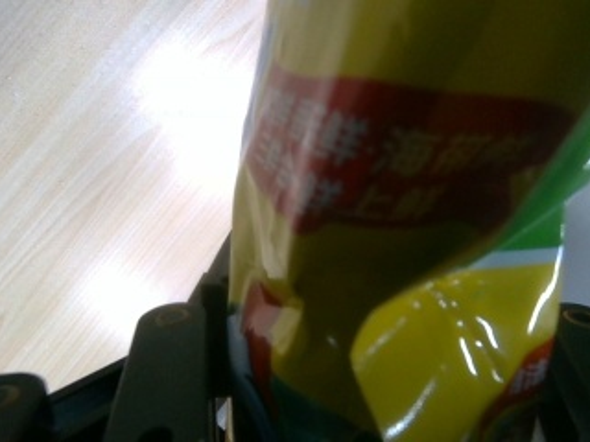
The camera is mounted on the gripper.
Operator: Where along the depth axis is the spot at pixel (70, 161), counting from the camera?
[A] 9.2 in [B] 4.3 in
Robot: [A]
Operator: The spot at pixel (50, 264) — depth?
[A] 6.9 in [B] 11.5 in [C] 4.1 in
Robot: [B]
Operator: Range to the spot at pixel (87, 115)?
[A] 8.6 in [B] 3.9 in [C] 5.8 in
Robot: [A]
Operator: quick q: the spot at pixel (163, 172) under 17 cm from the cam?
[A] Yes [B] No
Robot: [B]
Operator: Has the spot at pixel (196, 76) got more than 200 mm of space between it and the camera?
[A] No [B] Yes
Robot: [B]
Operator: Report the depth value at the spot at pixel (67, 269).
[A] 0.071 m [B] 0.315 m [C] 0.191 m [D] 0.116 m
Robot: [B]
